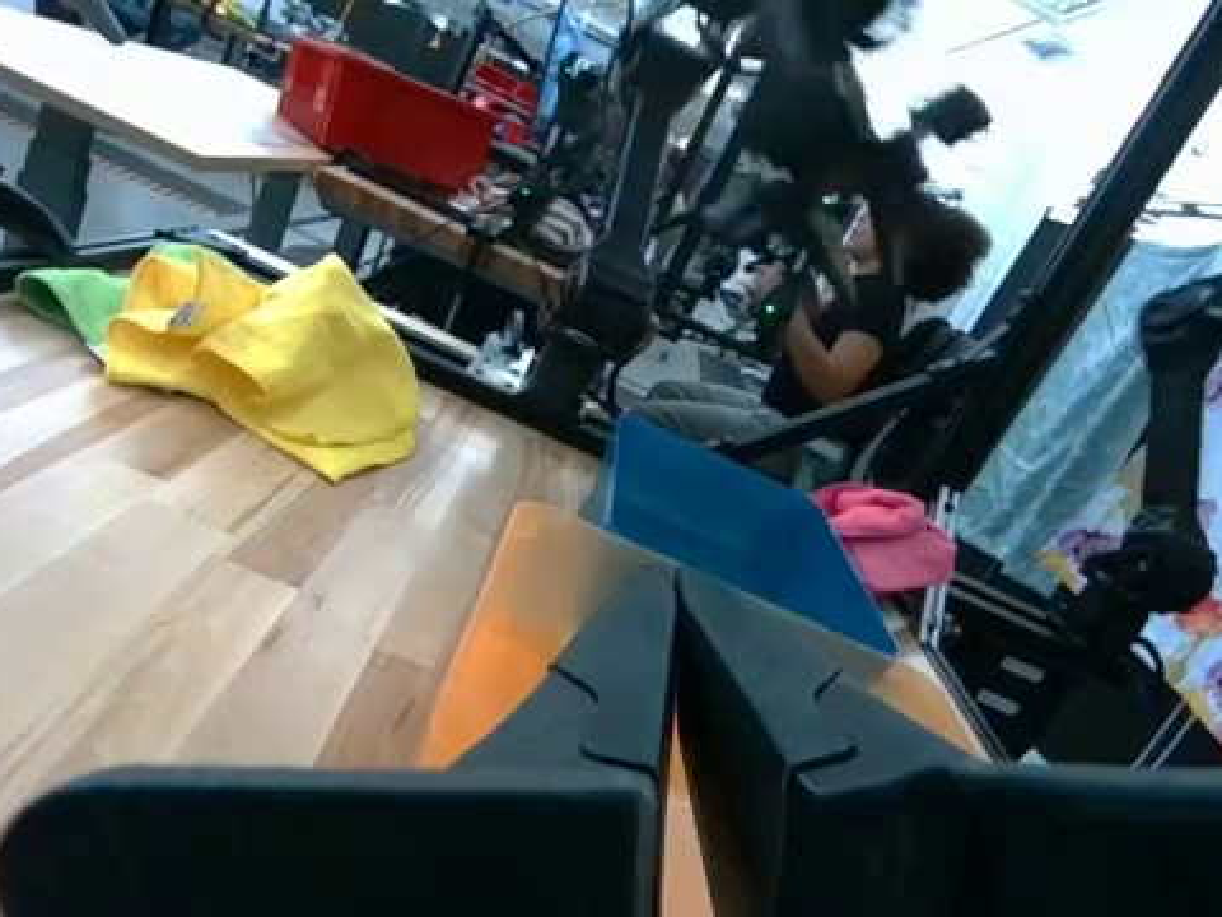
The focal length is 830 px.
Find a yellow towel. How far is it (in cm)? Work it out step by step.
Pixel: (283, 352)
Opposite edges: (133, 278), (416, 405)
Span in pixels = √((416 − 133)² + (405 − 278)²) = 310 px
Real span ≈ 21.0 cm
Distance = focal length × real span ÷ span in pixels = 830 × 21.0 ÷ 310 = 56.2 cm
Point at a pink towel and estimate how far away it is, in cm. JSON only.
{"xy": [899, 548], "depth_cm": 68.9}
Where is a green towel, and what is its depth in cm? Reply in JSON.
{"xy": [70, 294], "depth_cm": 52.7}
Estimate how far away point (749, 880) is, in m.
0.073
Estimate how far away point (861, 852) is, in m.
0.051
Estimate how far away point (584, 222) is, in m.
1.888
